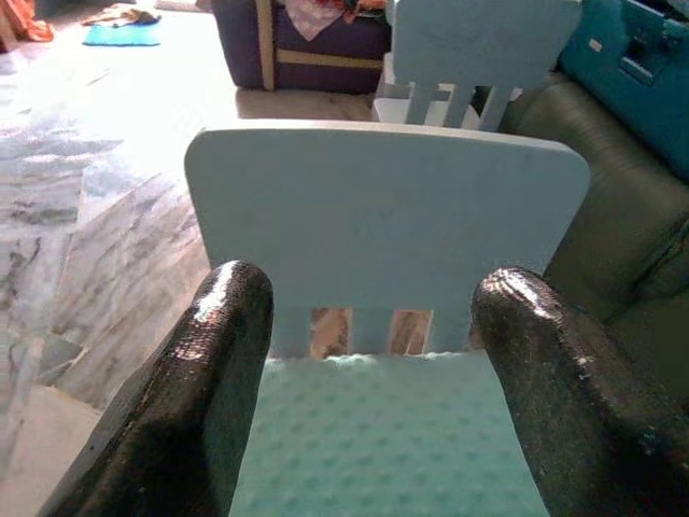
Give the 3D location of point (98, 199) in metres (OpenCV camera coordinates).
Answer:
(-0.747, -0.187, 1.283)

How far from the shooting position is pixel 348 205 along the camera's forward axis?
41.2cm

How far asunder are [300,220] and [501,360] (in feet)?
1.116

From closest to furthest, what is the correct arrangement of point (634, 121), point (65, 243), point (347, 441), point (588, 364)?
point (588, 364), point (347, 441), point (634, 121), point (65, 243)

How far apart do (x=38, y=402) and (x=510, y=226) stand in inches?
36.86

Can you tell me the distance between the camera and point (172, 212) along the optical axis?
1.272 m

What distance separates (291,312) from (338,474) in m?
0.187

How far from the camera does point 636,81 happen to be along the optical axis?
848 millimetres

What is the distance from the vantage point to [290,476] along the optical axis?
346 mm

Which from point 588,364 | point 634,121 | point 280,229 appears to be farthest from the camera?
point 634,121

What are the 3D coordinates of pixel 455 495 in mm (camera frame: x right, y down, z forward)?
(82, 182, 339)

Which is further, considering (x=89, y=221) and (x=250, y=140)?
(x=89, y=221)

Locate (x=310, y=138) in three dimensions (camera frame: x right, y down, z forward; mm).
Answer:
(-34, -107, 377)

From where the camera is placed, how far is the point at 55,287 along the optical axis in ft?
3.421

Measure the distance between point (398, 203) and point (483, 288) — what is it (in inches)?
12.59

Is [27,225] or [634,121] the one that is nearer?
[634,121]

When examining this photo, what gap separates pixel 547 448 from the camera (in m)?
0.074

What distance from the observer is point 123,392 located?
0.207 feet

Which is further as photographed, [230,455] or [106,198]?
[106,198]

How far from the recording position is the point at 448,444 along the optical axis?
366 mm

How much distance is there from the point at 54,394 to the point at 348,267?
30.17 inches

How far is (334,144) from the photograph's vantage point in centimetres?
38.1

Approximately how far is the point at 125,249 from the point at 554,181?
3.549ft
